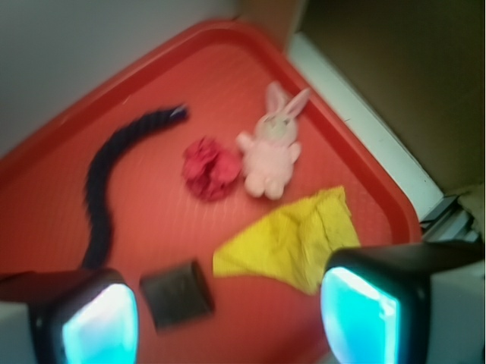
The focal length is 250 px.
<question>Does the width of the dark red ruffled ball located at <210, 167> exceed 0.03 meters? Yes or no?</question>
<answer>Yes</answer>
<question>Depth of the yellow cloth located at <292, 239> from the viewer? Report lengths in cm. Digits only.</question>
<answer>19.3</answer>
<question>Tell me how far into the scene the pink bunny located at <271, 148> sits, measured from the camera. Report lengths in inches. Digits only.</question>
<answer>7.6</answer>
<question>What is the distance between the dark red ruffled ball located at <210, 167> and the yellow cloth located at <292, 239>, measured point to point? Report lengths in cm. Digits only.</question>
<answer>8.3</answer>
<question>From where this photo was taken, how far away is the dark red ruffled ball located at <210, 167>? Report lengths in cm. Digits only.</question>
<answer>18.8</answer>
